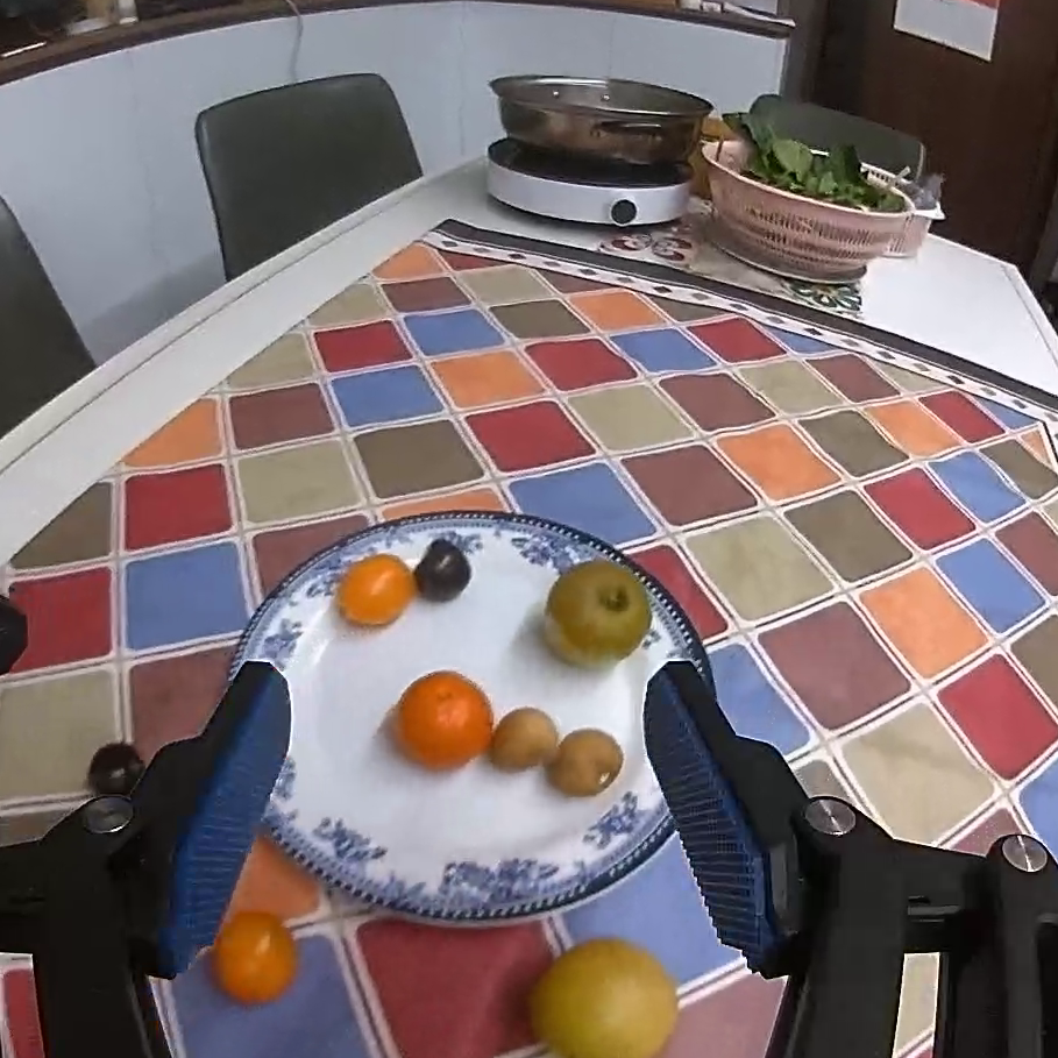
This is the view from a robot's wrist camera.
In reality, the big orange @ (446, 723) is 4cm wide.
When the big yellow-green fruit @ (602, 1006) and the big orange @ (446, 723) are compared by distance to the camera, the closer is the big yellow-green fruit.
The z-distance from the camera to the blue-patterned plate is 26cm.
The actual distance between the big orange @ (446, 723) and the big yellow-green fruit @ (602, 1006) is close to 13cm.
